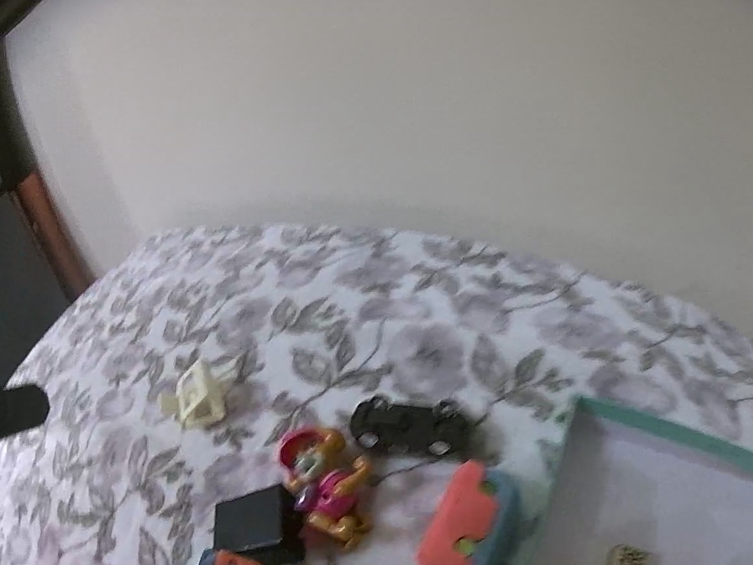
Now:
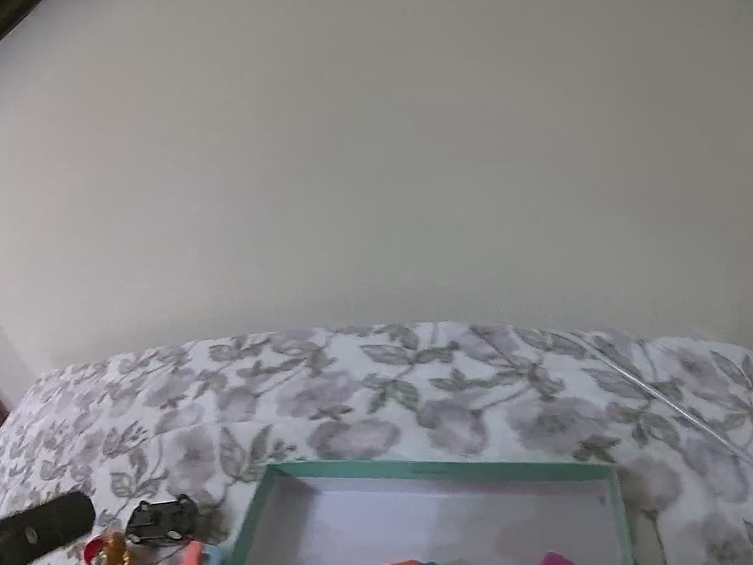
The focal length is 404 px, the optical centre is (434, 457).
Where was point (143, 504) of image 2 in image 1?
[377, 400]
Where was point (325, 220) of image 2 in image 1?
[607, 161]
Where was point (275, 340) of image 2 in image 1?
[511, 257]
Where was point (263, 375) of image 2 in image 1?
[506, 291]
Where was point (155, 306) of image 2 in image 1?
[350, 181]
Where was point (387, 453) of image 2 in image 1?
[668, 417]
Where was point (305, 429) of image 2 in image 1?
[583, 366]
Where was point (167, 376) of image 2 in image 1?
[365, 258]
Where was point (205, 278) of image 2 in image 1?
[435, 168]
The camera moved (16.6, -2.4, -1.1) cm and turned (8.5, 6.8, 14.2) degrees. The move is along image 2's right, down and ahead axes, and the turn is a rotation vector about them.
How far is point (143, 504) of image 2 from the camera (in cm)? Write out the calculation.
Same point in image 1: (377, 400)
Lens distortion: too large to triangulate
Depth: about 26.0 cm
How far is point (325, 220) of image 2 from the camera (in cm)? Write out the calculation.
Same point in image 1: (607, 161)
Lens distortion: too large to triangulate
Depth: about 33.8 cm
